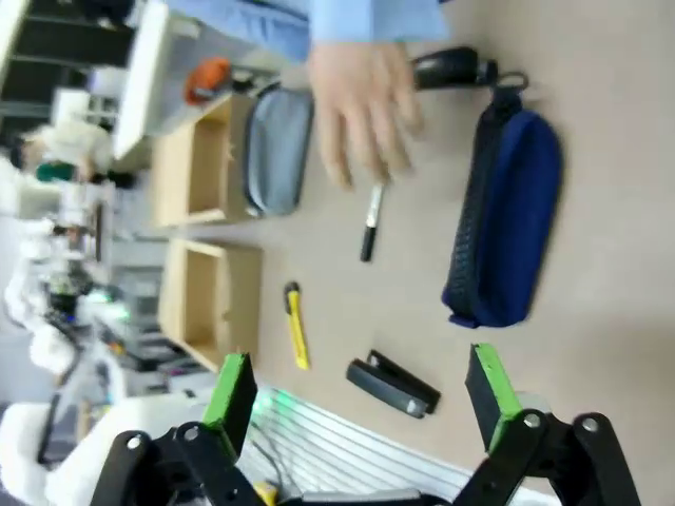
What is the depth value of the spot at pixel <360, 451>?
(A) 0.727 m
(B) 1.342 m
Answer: A
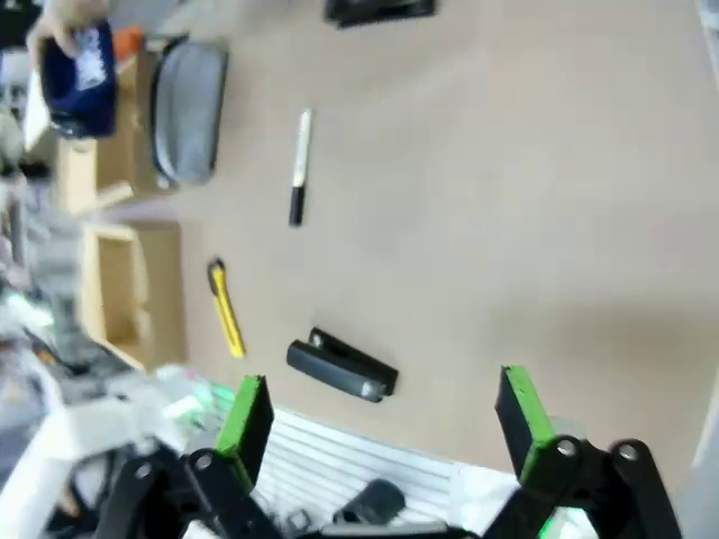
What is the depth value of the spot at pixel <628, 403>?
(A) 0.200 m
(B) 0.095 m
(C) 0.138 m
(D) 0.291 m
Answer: D
